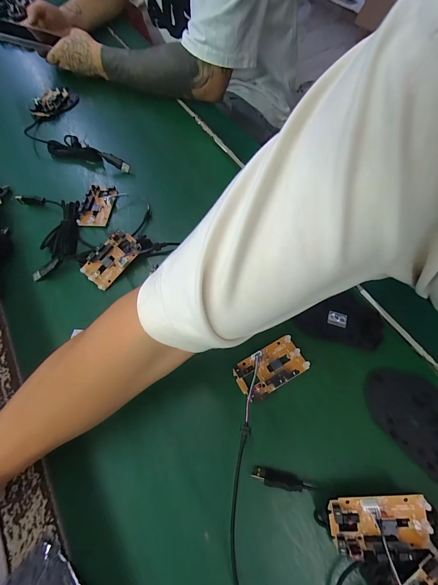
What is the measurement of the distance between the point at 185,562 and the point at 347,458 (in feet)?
0.578

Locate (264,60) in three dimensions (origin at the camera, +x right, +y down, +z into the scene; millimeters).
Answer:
(104, -535, 625)

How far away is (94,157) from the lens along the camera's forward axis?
486 mm

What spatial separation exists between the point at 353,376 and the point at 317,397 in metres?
0.046

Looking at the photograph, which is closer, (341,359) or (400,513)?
(400,513)

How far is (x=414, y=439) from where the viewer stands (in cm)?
27.2

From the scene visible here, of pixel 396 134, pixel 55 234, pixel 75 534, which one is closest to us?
pixel 396 134

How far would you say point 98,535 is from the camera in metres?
0.248

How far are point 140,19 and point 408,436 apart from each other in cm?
114.2

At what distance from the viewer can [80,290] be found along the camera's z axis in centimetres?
36.5

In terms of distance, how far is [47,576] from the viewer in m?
0.237

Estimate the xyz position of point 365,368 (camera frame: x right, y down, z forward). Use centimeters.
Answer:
(16.4, 8.5, 30.4)

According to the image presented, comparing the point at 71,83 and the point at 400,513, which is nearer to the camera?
the point at 400,513

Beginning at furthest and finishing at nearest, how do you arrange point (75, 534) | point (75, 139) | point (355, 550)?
point (75, 139), point (75, 534), point (355, 550)

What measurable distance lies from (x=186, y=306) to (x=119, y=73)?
621mm

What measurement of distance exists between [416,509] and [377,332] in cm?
16.4

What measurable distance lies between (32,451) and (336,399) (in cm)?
29.1

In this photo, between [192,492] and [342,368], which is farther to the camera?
[342,368]

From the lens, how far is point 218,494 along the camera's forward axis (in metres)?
0.263

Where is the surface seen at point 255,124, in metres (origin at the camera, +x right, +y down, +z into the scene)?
(0.097, -0.450, 0.727)

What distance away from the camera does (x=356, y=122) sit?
10.7 centimetres

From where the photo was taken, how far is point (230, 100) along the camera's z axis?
0.690 m

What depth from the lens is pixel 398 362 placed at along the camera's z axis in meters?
0.307
